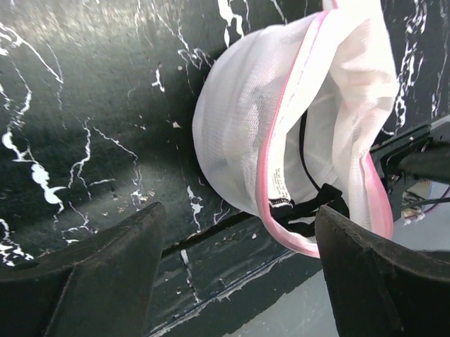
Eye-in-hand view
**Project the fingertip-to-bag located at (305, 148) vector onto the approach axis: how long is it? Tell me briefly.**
12.7 centimeters more.

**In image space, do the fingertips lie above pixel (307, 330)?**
Yes.

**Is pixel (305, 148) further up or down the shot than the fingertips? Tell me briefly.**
In the shot, pixel (305, 148) appears further up.

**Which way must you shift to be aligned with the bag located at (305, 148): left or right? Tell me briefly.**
The answer is right.

